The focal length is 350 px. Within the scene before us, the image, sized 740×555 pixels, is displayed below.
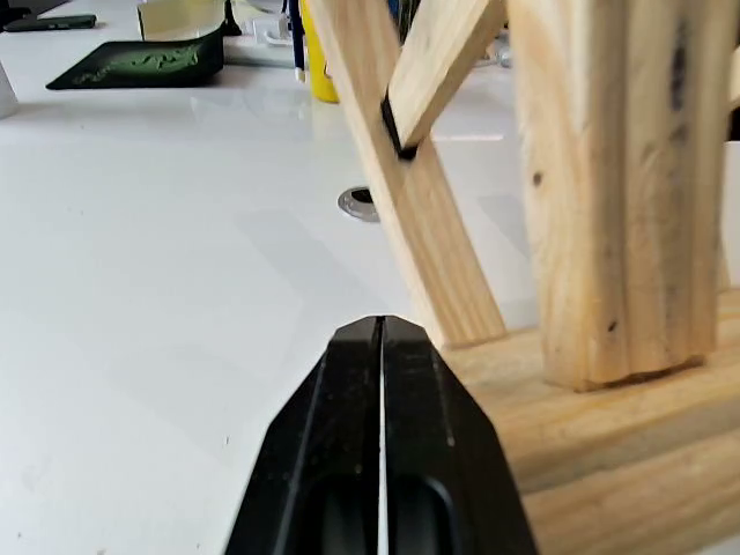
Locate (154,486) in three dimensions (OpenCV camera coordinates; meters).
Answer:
(-0.097, 0.079, 0.152)

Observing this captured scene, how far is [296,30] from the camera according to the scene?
1.582 ft

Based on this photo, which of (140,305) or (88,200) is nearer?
(140,305)

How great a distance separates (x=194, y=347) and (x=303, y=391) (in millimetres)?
164

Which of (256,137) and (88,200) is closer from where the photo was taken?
(88,200)

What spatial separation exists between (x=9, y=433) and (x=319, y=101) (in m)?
0.51

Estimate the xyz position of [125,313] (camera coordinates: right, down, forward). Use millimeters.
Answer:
(-154, 7, 214)

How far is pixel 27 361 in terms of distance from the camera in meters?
0.19

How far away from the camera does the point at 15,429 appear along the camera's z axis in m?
0.16

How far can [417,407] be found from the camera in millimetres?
61

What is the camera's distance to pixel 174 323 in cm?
21.3

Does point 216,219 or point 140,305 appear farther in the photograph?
point 216,219

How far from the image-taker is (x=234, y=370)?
193mm

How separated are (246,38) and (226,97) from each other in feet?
0.69

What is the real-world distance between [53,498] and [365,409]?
0.17 metres

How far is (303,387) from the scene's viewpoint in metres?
0.07

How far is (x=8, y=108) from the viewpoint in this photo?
1.372ft

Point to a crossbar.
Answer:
[445, 58]
